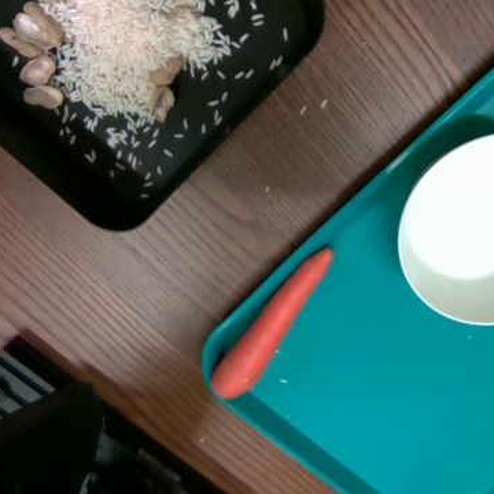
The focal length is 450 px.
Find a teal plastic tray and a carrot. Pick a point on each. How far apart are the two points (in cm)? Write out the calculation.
Teal plastic tray: at (395, 409), depth ≈ 36.6 cm
Carrot: at (243, 365), depth ≈ 31.6 cm
Offset in the image plane ≈ 12.7 cm
Depth offset = 36.6 − 31.6 = 5.0 cm
Distance = √(offset in the image plane² + depth offset²) = √(12.7² + 5.0²) = 13.6 cm
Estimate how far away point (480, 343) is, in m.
0.34
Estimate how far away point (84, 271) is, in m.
0.32
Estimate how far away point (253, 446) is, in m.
0.38
